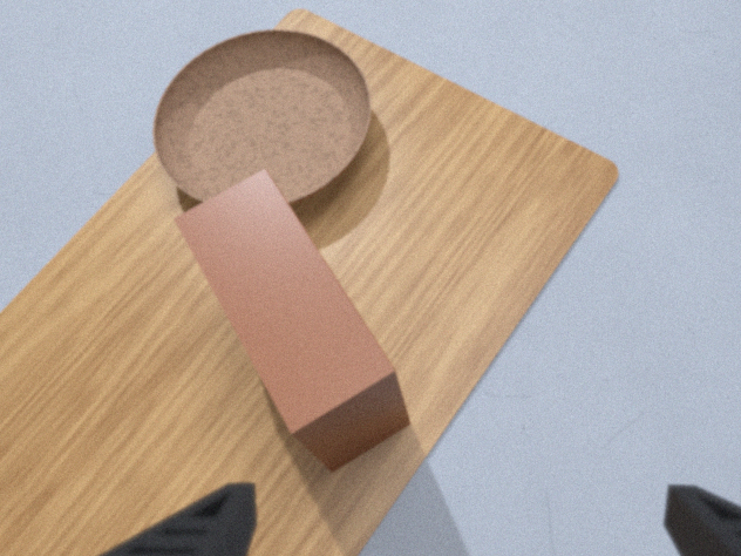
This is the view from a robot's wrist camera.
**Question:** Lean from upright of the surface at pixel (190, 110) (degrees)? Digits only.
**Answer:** 49

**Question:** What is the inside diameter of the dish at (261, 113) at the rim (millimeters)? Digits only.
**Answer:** 116

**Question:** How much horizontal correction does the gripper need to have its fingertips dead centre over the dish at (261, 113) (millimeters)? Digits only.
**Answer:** 243

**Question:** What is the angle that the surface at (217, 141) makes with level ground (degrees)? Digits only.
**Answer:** 0

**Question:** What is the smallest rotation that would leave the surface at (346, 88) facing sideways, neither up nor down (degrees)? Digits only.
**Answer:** 47

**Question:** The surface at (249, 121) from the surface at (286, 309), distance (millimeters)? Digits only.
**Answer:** 173

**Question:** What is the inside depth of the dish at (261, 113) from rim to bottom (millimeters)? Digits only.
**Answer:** 16

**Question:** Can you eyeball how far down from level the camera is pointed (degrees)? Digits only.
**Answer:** 63

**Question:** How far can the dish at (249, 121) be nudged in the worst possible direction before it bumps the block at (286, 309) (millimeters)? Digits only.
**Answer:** 21

